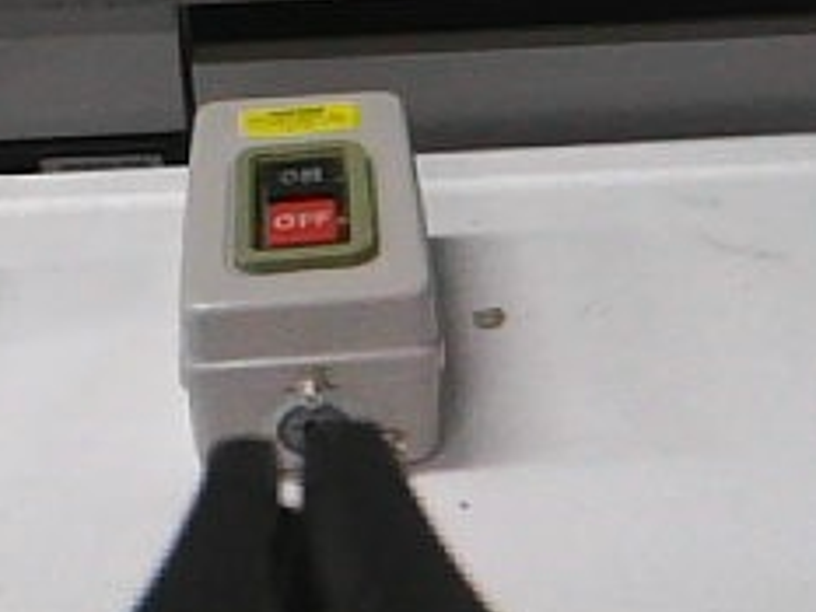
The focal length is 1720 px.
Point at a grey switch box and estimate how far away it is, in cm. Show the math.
Location: (309, 299)
Endpoints: (183, 276), (429, 276)
Size in pixels = 429 − 183 = 246 px
Physical size ≈ 5.5 cm
Distance = focal length × physical size ÷ size in pixels = 1720 × 5.5 ÷ 246 = 38.5 cm
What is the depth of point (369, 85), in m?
0.530
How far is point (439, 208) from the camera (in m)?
0.501
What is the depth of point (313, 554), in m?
0.093
